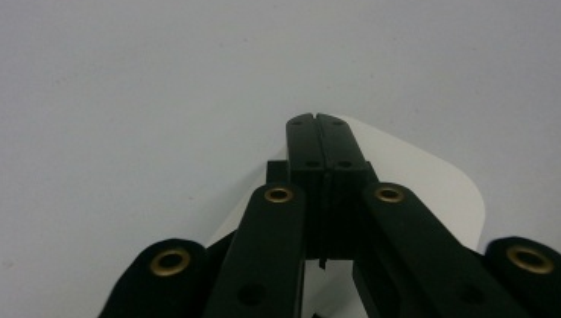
What's the depth of the point at [227, 186] in this frame (cm)? -> approx. 14cm
need distance the point at [20, 263] to the point at [295, 210]
In cm, please. -> approx. 11cm
Compute the depth of the point at [330, 93] in camera coordinates. In cm, please. -> approx. 17cm
Now determine: the point at [20, 263] or the point at [98, 148], which is farther from the camera? -> the point at [98, 148]
Check if the point at [295, 210] is closer to camera than the point at [406, 69]. -> yes
Looking at this photo, what's the depth of the point at [128, 139] (cm)? -> approx. 15cm
What is the true 3D distance from the point at [98, 148] to the point at [406, 69] (cm)? -> approx. 16cm
Could you tell me how far apart the point at [227, 186] and the point at [330, 93] really are (cm)? -> approx. 7cm
